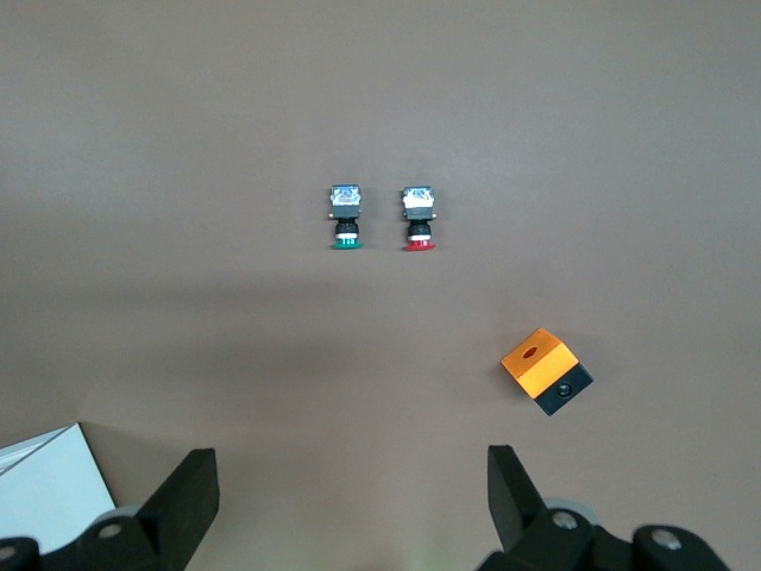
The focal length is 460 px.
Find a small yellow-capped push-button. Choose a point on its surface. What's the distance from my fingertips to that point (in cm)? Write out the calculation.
Where the fingertips would meet: at (353, 455), depth ≈ 16.4 cm
Small yellow-capped push-button: at (542, 365), depth ≈ 54.9 cm
Ahead = object depth - fingertip depth = 54.9 - 16.4 = 38.5 cm
Right of the fingertips ≈ 20.1 cm
Down from the fingertips ≈ 3.4 cm
Total distance = √(ahead² + right² + down²) = √(38.5² + 20.1² + 3.4²) = 43.6 cm
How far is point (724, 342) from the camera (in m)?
0.622
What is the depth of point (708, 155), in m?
0.582
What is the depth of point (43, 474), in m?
0.552
